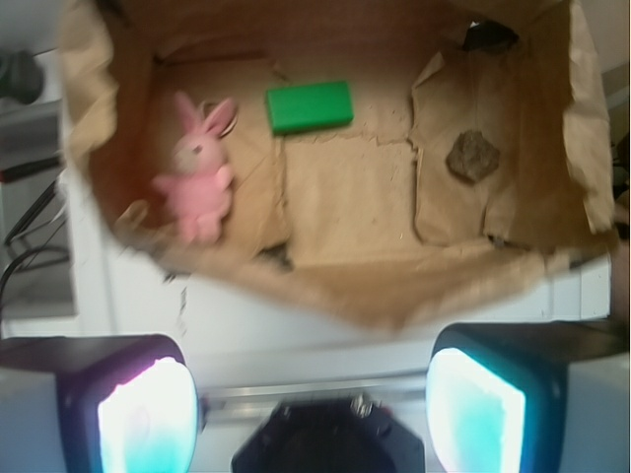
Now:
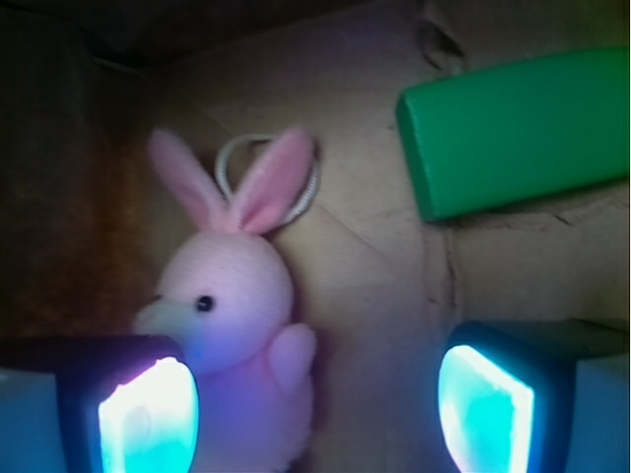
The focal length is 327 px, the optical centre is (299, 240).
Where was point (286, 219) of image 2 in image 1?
[224, 132]
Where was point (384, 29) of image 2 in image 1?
[263, 67]
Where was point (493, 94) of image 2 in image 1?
[293, 95]
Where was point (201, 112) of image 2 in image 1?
[186, 88]
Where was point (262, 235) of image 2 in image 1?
[214, 135]
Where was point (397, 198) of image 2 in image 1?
[265, 129]
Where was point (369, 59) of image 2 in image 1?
[257, 77]
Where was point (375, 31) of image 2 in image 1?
[260, 67]
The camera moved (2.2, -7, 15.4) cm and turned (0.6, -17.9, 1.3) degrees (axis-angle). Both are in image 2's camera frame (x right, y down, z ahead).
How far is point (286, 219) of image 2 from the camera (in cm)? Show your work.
In image 1: (224, 132)
Lens distortion: small
Without the rotation = (224, 132) rotated by (-0.6, 17.9, -1.3) degrees = (325, 139)
Disparity in y = 139 - 219 = -80 px
Pixels from centre = 139 - 240 = -101 px
Depth = (focal length * move down - pixels from centre * move ahead) / disparity = (327 * (-7) - (-101) * 15.4) / (-80) = (-2289 - (-1555.4)) / (-80) = -733.6 / (-80) = 9.2 cm
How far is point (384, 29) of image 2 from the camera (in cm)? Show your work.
In image 1: (263, 67)
Lens distortion: too large to triangulate
Depth: about 8.9 cm
